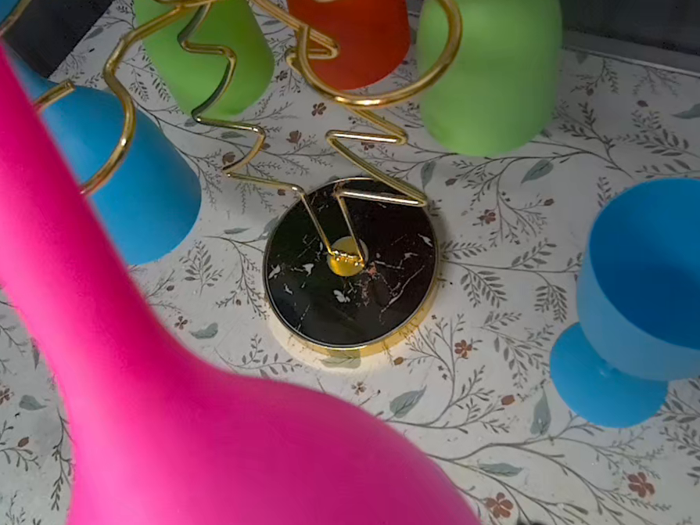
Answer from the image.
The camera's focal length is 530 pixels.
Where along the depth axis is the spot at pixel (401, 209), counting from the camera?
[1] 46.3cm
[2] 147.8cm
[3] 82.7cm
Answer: 1
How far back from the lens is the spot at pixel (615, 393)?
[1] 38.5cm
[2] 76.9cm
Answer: 1
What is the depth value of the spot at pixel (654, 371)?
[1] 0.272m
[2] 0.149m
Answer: 1
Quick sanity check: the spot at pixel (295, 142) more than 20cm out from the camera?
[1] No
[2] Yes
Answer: 2
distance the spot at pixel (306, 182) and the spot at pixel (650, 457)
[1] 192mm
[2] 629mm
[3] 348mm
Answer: 3
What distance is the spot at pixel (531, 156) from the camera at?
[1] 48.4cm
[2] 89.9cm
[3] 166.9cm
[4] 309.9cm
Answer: 1
